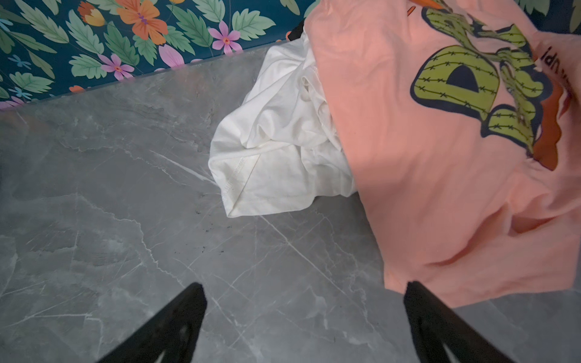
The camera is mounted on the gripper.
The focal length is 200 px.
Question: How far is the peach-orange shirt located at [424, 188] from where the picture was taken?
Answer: 18 centimeters

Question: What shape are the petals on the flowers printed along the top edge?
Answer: The petals are rounded and elongated, spreading out from the middle of each flower.

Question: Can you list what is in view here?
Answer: I can see a peach garment with a green graphic, a white cloth, a grey marble-patterned surface, a floral-patterned backdrop and two dark gripper fingers.

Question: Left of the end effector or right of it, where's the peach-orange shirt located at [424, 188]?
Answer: right

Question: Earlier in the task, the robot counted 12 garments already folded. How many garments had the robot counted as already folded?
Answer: The robot had counted 12 folded garments.

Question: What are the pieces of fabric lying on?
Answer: They are lying on a grey, marble-patterned surface.

